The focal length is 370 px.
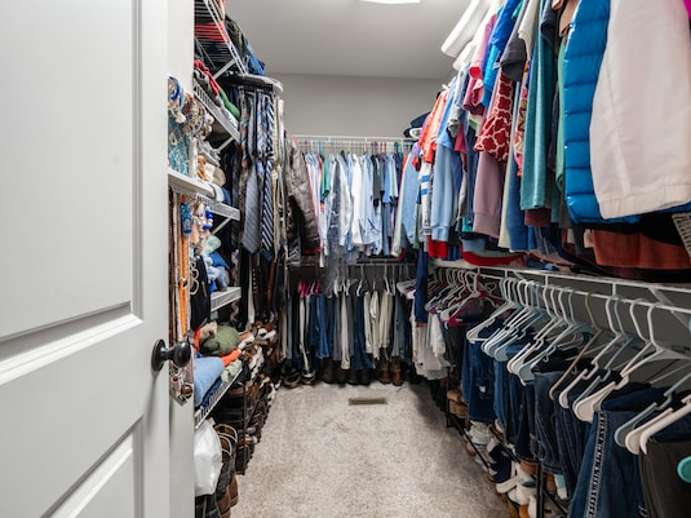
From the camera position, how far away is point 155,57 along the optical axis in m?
0.72

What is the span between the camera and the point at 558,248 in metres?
0.98

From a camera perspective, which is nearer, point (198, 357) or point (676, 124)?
point (676, 124)

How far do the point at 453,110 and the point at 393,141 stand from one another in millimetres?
1829

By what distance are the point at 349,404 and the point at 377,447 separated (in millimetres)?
608

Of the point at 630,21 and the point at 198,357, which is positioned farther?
the point at 198,357

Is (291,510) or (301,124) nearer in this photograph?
(291,510)

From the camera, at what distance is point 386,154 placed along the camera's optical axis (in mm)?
3117

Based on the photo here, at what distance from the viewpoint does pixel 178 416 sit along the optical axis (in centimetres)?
103

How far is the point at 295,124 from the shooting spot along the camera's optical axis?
347cm

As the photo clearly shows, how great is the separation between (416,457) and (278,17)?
295cm

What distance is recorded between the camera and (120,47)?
23.4 inches

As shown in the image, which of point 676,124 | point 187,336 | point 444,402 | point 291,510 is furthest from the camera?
point 444,402

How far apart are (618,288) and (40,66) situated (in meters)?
1.68

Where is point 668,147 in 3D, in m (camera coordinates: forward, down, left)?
(0.53, -0.17, -0.48)

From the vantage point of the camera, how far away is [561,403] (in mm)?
990

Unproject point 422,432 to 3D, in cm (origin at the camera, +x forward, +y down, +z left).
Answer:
(231, 108, -49)

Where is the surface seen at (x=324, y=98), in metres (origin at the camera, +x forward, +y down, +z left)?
(3.48, -1.50, 0.18)

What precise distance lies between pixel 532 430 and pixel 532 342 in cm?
31

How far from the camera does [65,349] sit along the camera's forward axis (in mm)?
483

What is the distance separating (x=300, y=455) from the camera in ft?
6.86

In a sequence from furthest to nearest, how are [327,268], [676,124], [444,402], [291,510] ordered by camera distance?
[327,268], [444,402], [291,510], [676,124]

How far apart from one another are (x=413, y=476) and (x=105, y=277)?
1.82 meters
